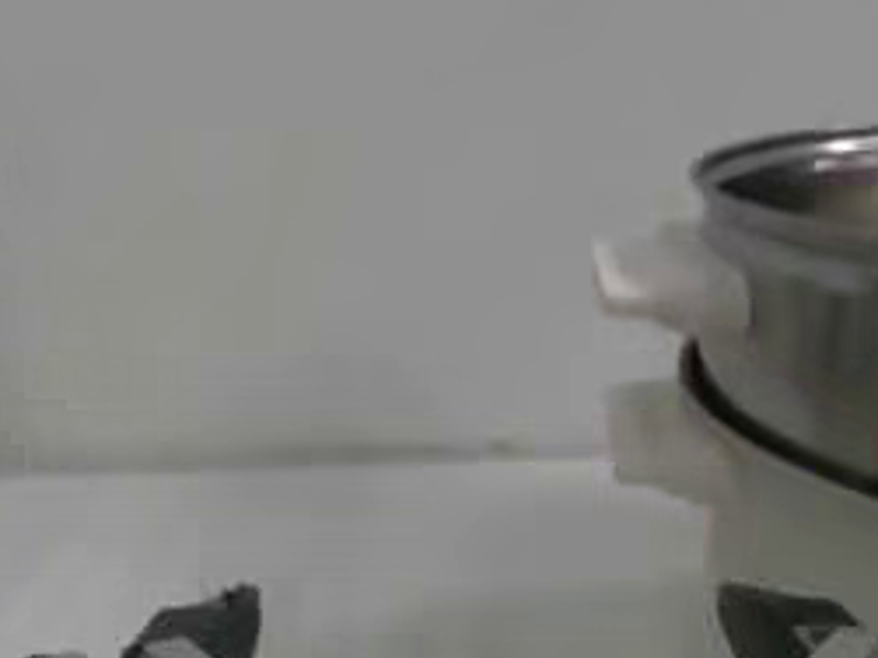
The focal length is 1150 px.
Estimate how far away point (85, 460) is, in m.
0.73
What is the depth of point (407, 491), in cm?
68.3
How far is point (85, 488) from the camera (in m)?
0.70
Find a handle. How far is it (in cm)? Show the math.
Pixel: (669, 281)
Endpoints: (596, 280), (743, 280)
Apparent size = 743 - 596 = 147 px
Physical size ≈ 4.7 cm
Depth = focal length × physical size / apparent size = 1150 × 4.7 / 147 = 36.8 cm
